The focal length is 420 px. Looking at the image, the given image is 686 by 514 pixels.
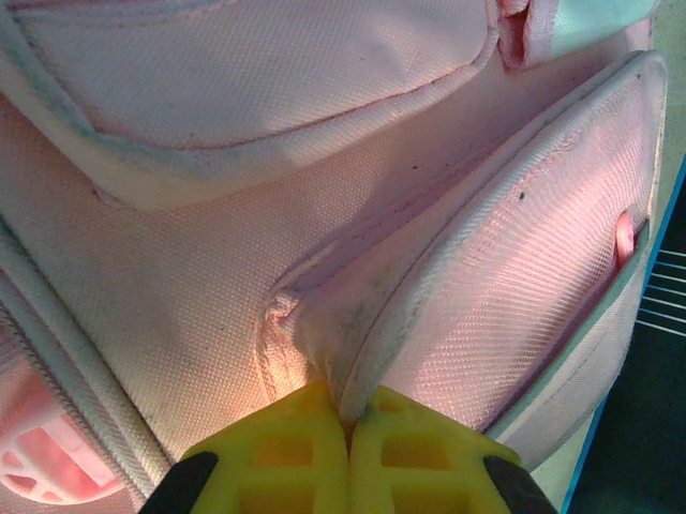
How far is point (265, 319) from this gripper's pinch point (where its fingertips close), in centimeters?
2.9

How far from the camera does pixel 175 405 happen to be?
0.10 meters

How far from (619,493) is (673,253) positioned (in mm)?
352

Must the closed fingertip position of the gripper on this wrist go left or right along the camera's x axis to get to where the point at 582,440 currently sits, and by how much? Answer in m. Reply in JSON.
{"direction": "right", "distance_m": 0.324}

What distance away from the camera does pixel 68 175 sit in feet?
0.28

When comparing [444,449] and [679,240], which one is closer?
[444,449]

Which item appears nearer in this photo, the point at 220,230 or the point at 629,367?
the point at 220,230

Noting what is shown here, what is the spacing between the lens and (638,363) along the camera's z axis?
1.979 ft

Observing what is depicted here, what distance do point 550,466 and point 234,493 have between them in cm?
56.3

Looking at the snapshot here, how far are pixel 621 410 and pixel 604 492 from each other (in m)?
0.12

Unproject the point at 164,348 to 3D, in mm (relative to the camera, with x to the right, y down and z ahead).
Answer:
(-40, 21, 93)

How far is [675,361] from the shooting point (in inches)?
22.62

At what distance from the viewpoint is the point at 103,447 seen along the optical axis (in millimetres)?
88

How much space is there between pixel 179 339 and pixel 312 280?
34 millimetres

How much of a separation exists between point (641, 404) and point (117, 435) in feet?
2.33

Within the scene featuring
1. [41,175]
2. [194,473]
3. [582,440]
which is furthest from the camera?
[582,440]

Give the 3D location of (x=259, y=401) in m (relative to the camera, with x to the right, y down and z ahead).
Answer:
(-0.021, 0.036, 0.104)

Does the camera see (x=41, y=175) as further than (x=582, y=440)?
No

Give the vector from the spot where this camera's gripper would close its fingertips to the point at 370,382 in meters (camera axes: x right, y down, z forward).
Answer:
(0.004, -0.011, -0.016)

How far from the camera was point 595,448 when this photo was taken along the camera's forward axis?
611 millimetres

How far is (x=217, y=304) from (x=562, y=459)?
0.58m

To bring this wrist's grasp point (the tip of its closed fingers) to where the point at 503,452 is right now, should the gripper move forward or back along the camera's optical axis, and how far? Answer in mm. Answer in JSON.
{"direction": "back", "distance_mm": 30}

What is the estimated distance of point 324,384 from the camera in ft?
0.28

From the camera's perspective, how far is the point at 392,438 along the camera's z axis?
0.07 meters

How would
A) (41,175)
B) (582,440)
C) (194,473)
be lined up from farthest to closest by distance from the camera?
(582,440)
(41,175)
(194,473)

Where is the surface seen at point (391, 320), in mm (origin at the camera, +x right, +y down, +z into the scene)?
(9, 12, 80)

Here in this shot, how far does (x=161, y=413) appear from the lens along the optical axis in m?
0.10
